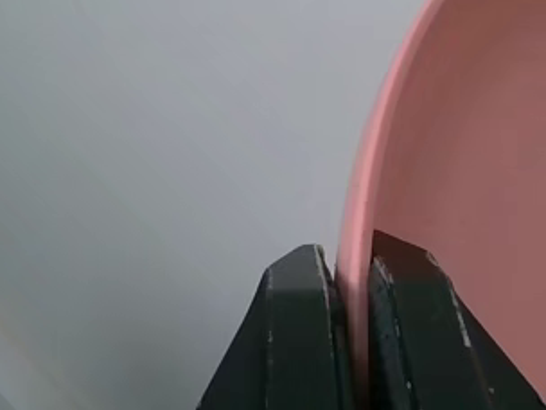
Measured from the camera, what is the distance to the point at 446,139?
12.7 centimetres

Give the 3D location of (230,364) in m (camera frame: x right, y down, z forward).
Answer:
(-0.004, 0.016, 0.070)

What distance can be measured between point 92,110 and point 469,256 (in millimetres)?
827

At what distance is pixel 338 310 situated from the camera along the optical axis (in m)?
0.08

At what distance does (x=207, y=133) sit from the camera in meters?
0.83

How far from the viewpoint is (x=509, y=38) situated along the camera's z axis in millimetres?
141

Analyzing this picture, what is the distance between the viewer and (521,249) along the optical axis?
0.438 ft

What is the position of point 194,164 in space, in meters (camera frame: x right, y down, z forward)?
(-0.093, -0.048, 0.858)

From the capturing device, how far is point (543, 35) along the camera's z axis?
0.15 meters

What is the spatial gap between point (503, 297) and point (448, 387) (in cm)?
6.7

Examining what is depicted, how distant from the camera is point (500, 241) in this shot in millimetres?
131

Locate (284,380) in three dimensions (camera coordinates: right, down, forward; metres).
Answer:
(0.001, 0.016, 0.066)

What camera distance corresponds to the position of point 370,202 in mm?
89

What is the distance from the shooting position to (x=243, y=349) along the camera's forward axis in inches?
2.80

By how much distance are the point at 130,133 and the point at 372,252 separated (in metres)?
0.83
